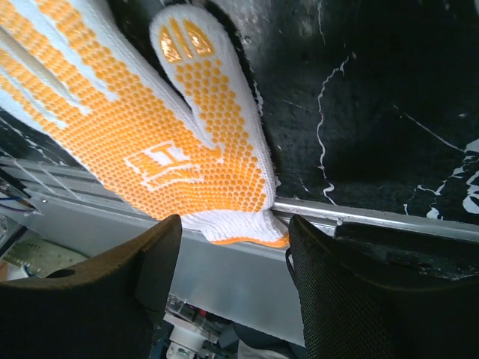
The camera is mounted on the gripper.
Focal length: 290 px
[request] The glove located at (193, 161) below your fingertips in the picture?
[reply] no
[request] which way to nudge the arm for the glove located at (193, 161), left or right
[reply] left
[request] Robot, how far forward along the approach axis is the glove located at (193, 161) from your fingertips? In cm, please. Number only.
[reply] 3.6
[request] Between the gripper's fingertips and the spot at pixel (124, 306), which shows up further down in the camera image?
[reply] the spot at pixel (124, 306)
